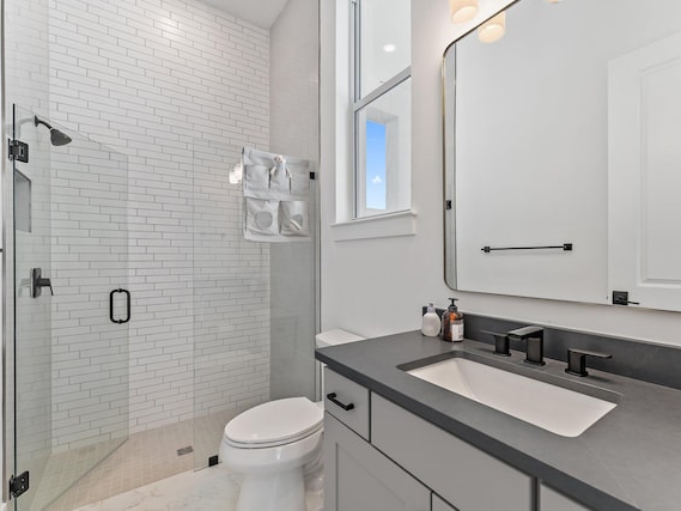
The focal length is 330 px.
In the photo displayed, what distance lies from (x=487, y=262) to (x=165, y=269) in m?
2.35

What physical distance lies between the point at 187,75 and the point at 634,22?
2.88m

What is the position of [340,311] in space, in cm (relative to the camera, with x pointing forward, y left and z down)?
(213, 0, 37)

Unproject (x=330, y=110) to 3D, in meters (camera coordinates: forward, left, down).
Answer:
(2.22, 0.06, -0.98)

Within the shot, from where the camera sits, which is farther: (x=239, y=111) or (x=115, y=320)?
(x=239, y=111)

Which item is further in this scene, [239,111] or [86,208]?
[239,111]

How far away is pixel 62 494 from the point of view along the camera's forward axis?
1.83 m

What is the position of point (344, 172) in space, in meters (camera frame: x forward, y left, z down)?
(2.16, -0.03, -0.54)

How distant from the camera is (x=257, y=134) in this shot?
9.97 ft

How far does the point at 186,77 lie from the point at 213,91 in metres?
0.22

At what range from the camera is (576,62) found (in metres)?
0.98

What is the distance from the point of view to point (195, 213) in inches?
94.8

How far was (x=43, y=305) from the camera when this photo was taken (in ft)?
6.47

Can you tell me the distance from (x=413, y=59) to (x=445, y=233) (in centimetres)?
84

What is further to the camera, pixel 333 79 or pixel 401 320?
pixel 333 79

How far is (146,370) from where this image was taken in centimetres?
249

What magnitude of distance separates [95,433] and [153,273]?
3.68 feet

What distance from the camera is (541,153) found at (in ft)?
3.50

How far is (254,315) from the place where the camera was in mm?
2564

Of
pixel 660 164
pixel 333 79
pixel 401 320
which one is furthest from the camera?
pixel 333 79

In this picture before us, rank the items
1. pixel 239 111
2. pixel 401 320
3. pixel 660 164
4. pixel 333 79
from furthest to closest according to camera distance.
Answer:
pixel 239 111, pixel 333 79, pixel 401 320, pixel 660 164

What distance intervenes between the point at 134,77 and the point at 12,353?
6.64ft

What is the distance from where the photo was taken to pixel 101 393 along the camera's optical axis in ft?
7.52
